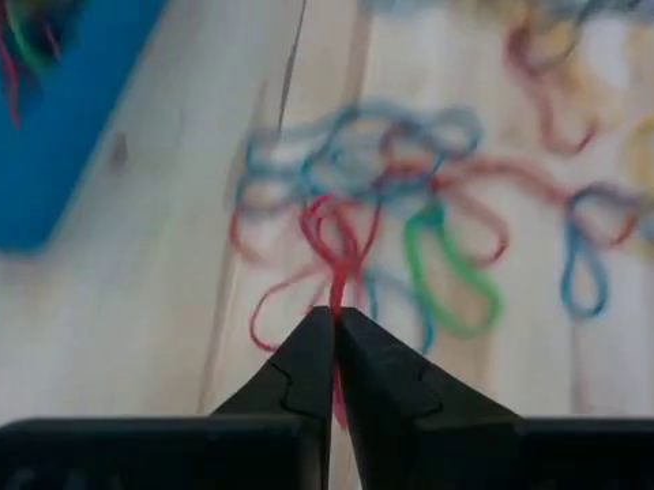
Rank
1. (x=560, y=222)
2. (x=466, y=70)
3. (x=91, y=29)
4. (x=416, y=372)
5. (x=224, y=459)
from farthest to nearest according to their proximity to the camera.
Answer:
(x=466, y=70), (x=560, y=222), (x=91, y=29), (x=416, y=372), (x=224, y=459)

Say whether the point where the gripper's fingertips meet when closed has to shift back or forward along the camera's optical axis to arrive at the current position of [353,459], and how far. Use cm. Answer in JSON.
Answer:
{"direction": "forward", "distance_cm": 9.9}

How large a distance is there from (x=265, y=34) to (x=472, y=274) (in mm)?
190

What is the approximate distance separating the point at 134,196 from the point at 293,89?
0.112 m

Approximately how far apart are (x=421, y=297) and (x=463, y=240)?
0.043 m

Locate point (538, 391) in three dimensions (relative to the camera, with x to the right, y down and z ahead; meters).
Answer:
(0.109, 0.076, 0.234)

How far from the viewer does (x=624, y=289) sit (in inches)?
10.24

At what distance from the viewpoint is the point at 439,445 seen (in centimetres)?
5.0

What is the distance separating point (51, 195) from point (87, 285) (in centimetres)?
5.2

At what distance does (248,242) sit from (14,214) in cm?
12.0

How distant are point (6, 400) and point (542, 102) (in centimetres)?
34.3

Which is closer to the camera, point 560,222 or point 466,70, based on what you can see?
point 560,222

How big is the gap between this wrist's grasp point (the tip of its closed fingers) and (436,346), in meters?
0.137

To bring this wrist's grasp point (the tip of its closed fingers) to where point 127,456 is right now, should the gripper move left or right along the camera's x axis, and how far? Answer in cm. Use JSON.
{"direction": "left", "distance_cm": 1.8}

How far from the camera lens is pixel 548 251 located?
259mm

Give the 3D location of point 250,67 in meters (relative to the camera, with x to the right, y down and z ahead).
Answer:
(-0.047, -0.107, 0.263)

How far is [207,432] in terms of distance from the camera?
0.034 metres

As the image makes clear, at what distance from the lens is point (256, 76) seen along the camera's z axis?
0.262 metres

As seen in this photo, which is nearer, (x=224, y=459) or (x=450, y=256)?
(x=224, y=459)

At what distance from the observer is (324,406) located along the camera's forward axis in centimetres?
6.1

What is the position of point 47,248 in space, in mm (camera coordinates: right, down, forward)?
(-142, 2, 212)

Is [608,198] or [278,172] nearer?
[278,172]

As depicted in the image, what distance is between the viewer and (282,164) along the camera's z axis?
247 mm

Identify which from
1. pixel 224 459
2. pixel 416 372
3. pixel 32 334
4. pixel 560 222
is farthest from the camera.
pixel 560 222

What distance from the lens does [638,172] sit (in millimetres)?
286

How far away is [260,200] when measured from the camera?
239mm

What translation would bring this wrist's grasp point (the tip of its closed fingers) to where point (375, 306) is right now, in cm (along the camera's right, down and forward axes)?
(2.3, 1.2, 12.2)
